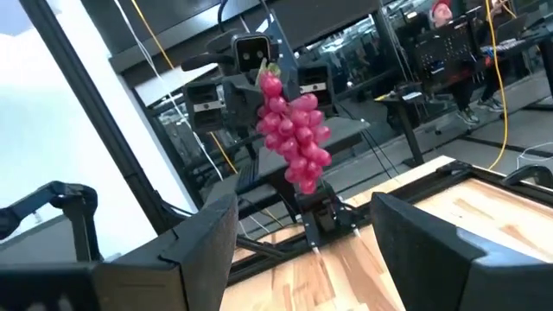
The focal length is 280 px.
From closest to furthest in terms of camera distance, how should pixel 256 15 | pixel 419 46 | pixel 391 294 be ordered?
pixel 391 294 < pixel 419 46 < pixel 256 15

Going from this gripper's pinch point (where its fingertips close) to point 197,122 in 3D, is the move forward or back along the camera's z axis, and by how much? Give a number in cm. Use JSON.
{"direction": "forward", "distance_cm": 22.7}

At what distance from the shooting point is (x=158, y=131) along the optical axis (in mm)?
3666

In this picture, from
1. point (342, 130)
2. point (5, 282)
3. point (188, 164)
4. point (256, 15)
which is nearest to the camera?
point (5, 282)

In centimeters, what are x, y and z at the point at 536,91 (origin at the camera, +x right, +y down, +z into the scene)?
(299.7, -76.3, 326.1)

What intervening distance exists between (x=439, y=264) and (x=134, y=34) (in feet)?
13.403

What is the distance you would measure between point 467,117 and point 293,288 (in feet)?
11.617

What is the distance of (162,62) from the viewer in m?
3.493

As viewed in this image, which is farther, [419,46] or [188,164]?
[188,164]

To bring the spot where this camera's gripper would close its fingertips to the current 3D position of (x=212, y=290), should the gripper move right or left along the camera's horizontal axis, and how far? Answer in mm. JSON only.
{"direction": "left", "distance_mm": 30}

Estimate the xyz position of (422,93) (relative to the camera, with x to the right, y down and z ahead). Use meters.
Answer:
(1.139, -0.501, 2.242)

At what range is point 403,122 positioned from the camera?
2642 millimetres

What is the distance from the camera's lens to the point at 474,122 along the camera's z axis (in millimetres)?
3216

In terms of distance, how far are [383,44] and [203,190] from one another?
3.009 metres

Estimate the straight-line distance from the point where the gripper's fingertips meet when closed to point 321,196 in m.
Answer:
0.588

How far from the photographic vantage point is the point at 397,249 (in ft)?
0.281

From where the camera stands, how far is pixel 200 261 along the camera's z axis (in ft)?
0.220

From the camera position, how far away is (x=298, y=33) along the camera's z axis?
3430 mm

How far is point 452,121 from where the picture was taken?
133.68 inches

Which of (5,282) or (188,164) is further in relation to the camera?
(188,164)

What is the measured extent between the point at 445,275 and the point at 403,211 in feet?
0.078

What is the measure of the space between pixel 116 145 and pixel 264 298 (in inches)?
18.60

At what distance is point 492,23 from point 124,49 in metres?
3.874

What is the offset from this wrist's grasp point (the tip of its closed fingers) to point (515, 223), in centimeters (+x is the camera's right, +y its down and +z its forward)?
(40.1, 10.0, 37.8)

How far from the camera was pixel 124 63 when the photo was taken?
3451 millimetres

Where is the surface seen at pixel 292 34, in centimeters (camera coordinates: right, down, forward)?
(13.2, -149.1, 341.2)

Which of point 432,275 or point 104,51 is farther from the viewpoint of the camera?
point 104,51
